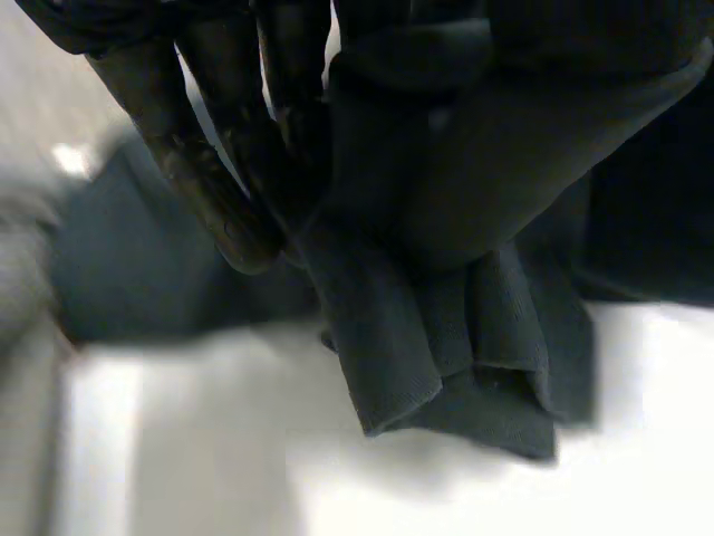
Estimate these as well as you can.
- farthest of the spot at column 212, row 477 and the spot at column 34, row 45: spot at column 34, row 45
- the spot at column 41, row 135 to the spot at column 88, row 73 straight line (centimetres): 10.0
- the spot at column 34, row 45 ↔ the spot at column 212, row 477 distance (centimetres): 53.5
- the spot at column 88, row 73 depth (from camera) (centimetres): 53.1
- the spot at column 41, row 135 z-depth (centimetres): 54.6
